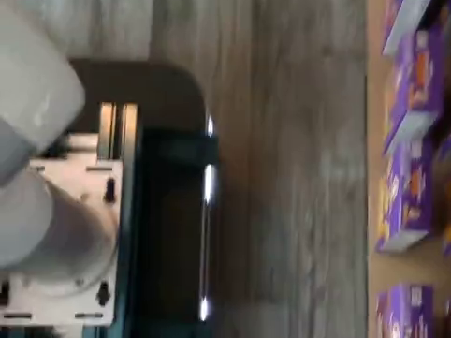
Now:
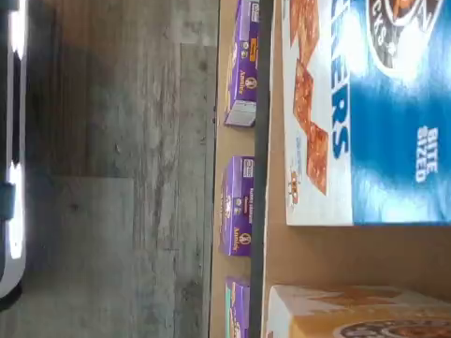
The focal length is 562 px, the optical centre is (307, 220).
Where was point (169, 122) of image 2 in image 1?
[320, 249]
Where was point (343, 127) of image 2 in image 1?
out of view
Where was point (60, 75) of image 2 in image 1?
[224, 211]
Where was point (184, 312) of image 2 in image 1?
out of view
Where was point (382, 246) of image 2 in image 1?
out of view
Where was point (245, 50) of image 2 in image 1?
[407, 182]
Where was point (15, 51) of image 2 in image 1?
[208, 198]
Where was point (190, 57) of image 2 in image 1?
[338, 190]
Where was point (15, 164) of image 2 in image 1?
[203, 298]
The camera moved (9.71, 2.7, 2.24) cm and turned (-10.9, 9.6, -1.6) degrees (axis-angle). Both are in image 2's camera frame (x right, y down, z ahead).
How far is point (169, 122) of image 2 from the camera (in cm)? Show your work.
In image 1: (320, 249)
Lens distortion: small
Corrected for the turn = (320, 249) rotated by (10.9, -9.6, 1.6) degrees = (225, 140)
Disparity in x = 225 − 169 = 56 px
Pixels from centre = 225 − 307 = -82 px
Depth = (focal length × move right − pixels from centre × move ahead) / disparity = (562 × 9.71 − (-82) × 2.24) / 56 = (5457.02 − (-183.68)) / 56 = 5640.7 / 56 = 100.7 cm
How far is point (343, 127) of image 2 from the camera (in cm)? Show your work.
In image 1: out of view, so can't triangulate
Estimated depth ≈ 20.4 cm
